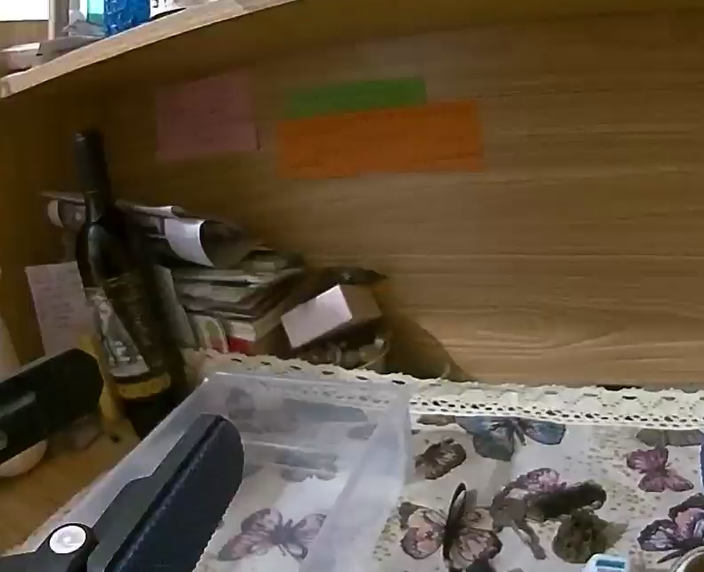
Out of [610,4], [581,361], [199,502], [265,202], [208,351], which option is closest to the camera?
[199,502]

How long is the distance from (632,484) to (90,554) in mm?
364

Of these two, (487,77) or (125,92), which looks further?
(125,92)

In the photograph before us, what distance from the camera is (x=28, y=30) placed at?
1.642ft

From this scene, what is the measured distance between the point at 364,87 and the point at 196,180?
0.786ft

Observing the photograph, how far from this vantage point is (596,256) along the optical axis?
1.495 ft

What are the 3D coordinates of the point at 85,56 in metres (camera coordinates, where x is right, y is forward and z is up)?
(-0.212, 0.359, 0.167)

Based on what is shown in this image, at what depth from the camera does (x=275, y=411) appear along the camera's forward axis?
1.391 ft

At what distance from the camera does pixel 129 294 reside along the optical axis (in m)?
0.468

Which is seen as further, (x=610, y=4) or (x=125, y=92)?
(x=125, y=92)

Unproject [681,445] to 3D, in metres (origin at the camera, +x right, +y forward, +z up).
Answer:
(0.246, 0.354, -0.126)

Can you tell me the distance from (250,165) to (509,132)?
0.279 metres

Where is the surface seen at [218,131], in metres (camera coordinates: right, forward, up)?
(-0.154, 0.589, 0.169)

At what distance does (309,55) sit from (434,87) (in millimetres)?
135

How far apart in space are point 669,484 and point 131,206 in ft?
1.670

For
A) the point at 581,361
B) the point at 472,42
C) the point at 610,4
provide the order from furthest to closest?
the point at 581,361, the point at 472,42, the point at 610,4

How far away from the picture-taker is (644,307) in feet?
1.473

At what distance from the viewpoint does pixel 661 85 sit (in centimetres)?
38.2

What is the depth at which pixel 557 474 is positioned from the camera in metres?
0.364

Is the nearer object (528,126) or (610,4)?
(610,4)

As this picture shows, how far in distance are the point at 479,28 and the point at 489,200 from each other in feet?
0.515

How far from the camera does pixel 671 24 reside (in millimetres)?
359

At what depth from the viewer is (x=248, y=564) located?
0.330m
